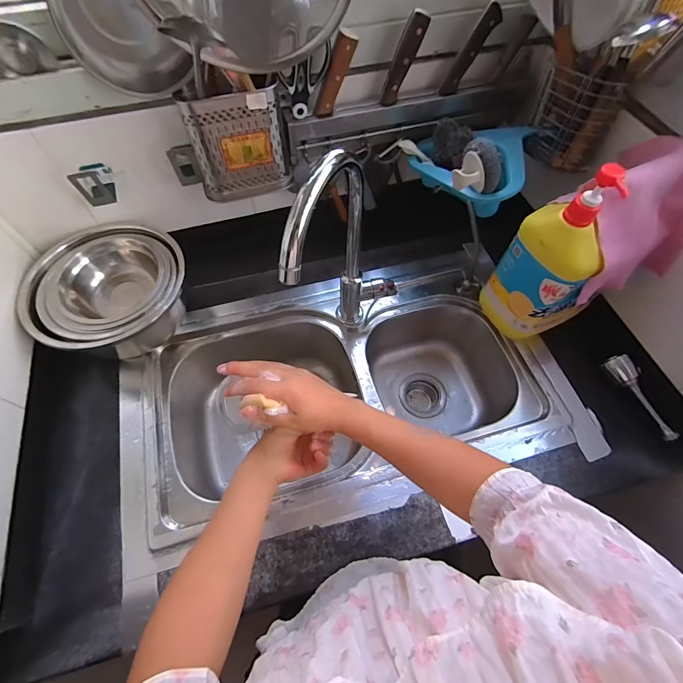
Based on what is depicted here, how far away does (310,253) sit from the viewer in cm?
89.0

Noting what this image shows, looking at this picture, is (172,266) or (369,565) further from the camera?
(172,266)

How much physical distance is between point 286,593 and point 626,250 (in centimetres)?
69.3

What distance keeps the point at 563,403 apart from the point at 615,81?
1.665 ft

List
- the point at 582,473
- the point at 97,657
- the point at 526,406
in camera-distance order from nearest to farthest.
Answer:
the point at 97,657 → the point at 582,473 → the point at 526,406

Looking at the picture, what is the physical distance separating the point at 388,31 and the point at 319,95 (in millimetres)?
162

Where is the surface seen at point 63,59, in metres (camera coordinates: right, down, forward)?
(-0.387, -0.390, 0.496)

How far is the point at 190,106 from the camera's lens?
518 millimetres

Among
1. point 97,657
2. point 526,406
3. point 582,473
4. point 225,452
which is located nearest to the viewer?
point 97,657

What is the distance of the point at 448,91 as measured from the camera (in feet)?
2.180

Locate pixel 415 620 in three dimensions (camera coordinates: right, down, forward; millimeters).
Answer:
(57, 219, 274)

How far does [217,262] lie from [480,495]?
2.343 ft

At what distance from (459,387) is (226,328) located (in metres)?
0.556

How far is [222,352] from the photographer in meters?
0.737

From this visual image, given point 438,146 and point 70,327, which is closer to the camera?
point 70,327

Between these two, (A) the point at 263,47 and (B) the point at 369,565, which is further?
(A) the point at 263,47

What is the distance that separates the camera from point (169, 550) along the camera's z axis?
1.686ft

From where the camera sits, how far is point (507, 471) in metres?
0.364

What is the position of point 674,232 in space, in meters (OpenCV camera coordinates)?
(0.485, -0.158, 0.536)

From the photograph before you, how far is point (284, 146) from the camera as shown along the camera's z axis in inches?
24.12

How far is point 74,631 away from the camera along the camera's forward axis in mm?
460

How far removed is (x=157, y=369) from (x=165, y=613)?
448mm

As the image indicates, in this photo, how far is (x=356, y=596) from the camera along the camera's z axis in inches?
13.31
